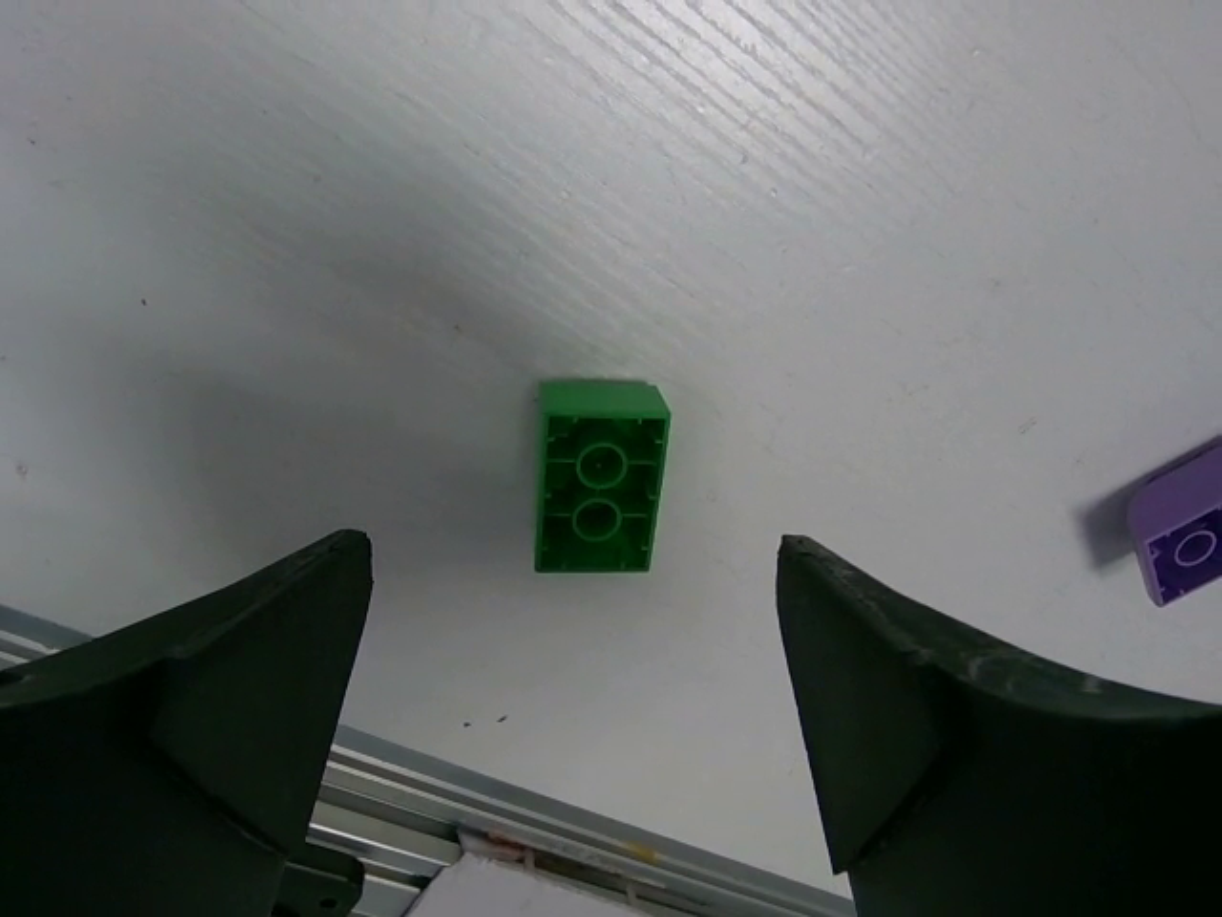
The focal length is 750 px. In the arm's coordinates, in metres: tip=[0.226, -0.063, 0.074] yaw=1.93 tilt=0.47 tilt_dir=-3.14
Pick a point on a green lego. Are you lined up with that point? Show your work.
Green lego: pixel (604, 425)
Where the gripper would land: (546, 459)
Gap right in the image ≈ 0.015 m
Gap up in the image ≈ 0.007 m
Image right, in the arm's axes = (cos(yaw), sin(yaw)) = (cos(1.93), sin(1.93)) = (-0.352, 0.936)
Image up, in the arm's axes = (-sin(yaw), cos(yaw)) = (-0.936, -0.352)
Move = gap right * image right + gap up * image up = 0.015 * (-0.352, 0.936) + 0.007 * (-0.936, -0.352) = (-0.012, 0.012) m
Goal = tip + move = (0.226, -0.063) + (-0.012, 0.012) = (0.214, -0.051) m
Distance to move = sqrt((-0.012)^2 + 0.012^2) = 0.017 m
Lined up (within 0.02 m)? 0.017 < 0.02, so yes
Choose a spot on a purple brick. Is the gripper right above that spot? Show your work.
Purple brick: pixel (1177, 505)
Where the gripper would land: (546, 459)
Gap right in the image ≈ 0.192 m
Gap up in the image ≈ -0.028 m
Image right, in the arm's axes = (cos(yaw), sin(yaw)) = (cos(1.93), sin(1.93)) = (-0.352, 0.936)
Image up, in the arm's axes = (-sin(yaw), cos(yaw)) = (-0.936, -0.352)
Move = gap right * image right + gap up * image up = 0.192 * (-0.352, 0.936) + (-0.028) * (-0.936, -0.352) = (-0.041, 0.190) m
Goal = tip + move = (0.226, -0.063) + (-0.041, 0.190) = (0.185, 0.127) m
Distance to move = sqrt((-0.041)^2 + 0.190^2) = 0.194 m
Lined up (within 0.02 m)? 0.194 >= 0.02, so no
